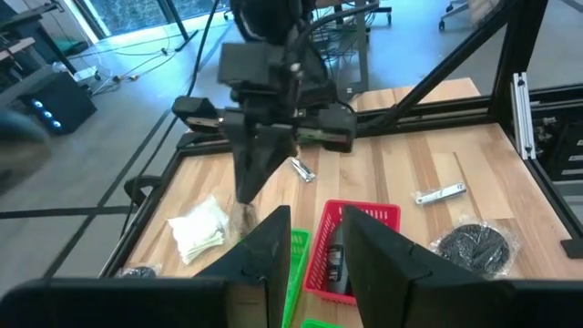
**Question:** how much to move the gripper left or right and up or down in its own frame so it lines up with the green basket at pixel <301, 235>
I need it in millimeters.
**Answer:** 1 millimeter right; 194 millimeters down.

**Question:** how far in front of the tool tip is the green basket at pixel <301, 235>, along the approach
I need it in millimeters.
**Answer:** 287 millimeters.

